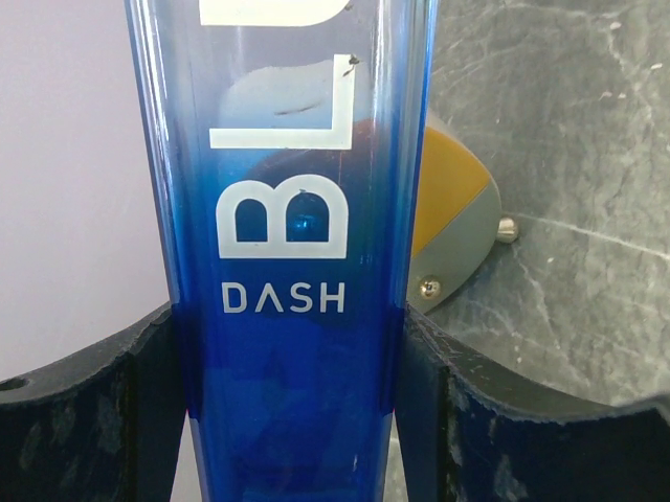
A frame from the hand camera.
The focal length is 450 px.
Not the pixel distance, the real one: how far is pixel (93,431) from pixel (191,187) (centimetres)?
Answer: ~5.0cm
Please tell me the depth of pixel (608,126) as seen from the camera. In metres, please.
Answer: ~0.416m
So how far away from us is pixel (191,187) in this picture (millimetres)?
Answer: ~95mm
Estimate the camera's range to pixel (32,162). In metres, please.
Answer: ~0.495m
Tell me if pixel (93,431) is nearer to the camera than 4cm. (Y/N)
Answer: N
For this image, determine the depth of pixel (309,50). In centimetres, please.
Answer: ~8.8cm
